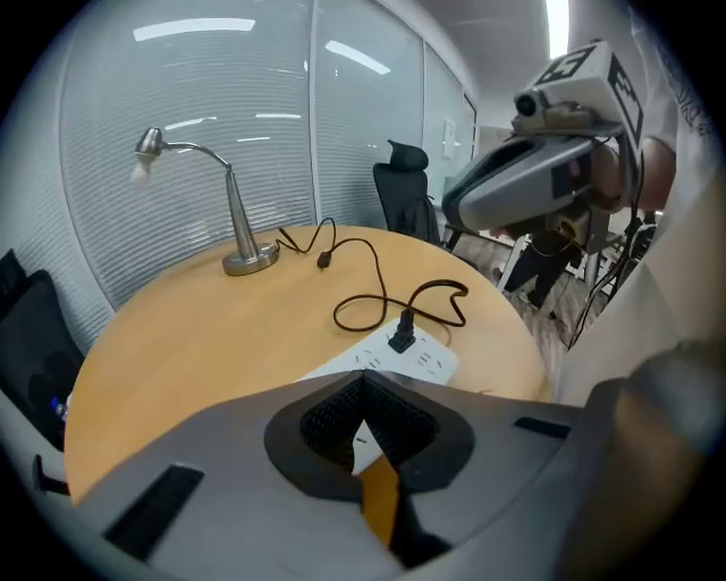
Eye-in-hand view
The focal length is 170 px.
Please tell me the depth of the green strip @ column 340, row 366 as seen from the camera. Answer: not in view
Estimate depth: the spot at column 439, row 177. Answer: roughly 1633 mm
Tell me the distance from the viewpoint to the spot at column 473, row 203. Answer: roughly 76 mm
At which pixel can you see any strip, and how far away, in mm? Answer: column 391, row 362, 154 mm
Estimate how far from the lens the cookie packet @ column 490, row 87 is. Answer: not in this picture
